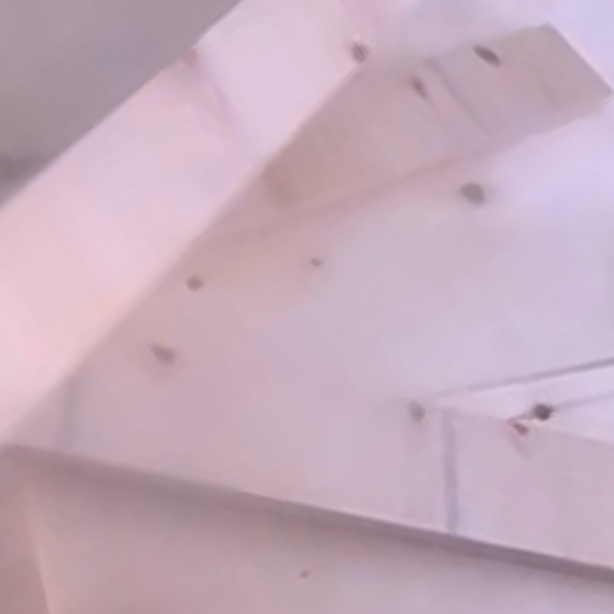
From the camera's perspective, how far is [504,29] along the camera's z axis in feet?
3.570

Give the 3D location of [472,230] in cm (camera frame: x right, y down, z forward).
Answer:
(13.0, -6.3, 93.7)

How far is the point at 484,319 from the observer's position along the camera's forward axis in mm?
896

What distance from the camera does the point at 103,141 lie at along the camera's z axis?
0.639 m

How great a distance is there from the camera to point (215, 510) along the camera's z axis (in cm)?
73.9

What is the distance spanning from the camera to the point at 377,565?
752 millimetres

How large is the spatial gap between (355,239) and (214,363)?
173 mm

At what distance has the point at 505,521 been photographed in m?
0.774

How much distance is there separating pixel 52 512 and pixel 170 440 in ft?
0.294

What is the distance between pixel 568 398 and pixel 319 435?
0.211 meters

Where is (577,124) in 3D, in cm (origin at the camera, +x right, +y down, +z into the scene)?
(23.6, -16.2, 103.4)

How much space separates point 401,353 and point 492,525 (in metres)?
0.144

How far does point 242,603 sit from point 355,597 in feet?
0.234

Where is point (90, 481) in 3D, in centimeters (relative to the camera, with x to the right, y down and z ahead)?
(-13.7, 11.0, 71.5)

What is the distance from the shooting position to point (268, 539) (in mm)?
743

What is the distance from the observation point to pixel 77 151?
630 millimetres

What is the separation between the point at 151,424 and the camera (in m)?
0.741

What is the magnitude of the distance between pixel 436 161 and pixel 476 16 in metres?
0.206
